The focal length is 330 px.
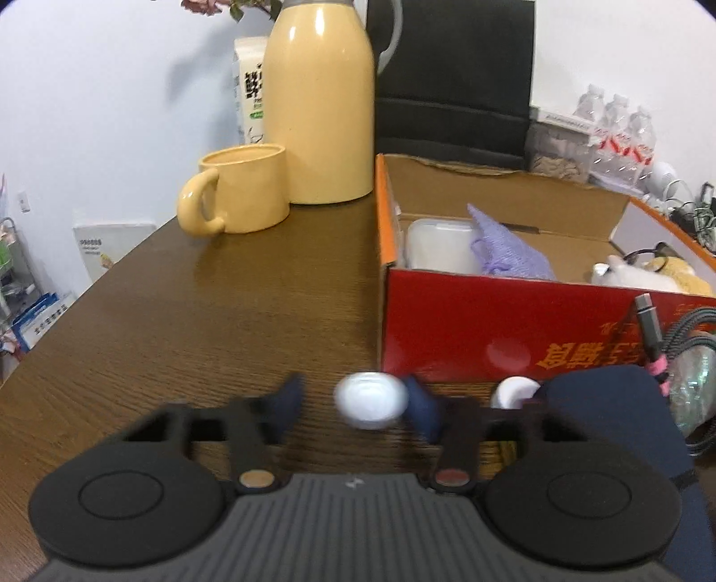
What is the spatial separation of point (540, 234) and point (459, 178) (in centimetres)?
12.0

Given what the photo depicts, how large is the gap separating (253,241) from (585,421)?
302 millimetres

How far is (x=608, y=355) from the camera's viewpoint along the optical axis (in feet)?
0.51

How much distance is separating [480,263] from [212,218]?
262mm

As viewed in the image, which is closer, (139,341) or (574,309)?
(574,309)

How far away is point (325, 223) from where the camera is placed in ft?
1.13

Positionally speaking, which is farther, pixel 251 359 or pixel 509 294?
pixel 251 359

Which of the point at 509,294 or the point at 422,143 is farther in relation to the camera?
the point at 422,143

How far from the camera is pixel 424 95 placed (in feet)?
1.38

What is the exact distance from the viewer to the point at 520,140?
16.49 inches

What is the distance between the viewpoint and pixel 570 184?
30.8cm

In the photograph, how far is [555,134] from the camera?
1.260 ft

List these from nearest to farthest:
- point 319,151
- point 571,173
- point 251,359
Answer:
point 251,359 < point 319,151 < point 571,173

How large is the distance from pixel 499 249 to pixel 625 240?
0.28 metres

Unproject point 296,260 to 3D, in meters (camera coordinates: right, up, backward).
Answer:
(-0.051, 0.033, -0.281)

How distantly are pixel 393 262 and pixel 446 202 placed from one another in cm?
23.6

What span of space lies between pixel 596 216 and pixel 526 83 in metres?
0.22

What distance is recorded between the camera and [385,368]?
16.6 centimetres

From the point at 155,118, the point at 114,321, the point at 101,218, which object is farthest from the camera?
the point at 101,218

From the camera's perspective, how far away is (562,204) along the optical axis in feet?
1.06

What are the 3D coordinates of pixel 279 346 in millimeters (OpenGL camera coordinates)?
(-47, -29, -199)

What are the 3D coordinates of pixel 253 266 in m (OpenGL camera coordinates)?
(-0.087, 0.028, -0.273)

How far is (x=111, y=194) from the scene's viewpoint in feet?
2.37
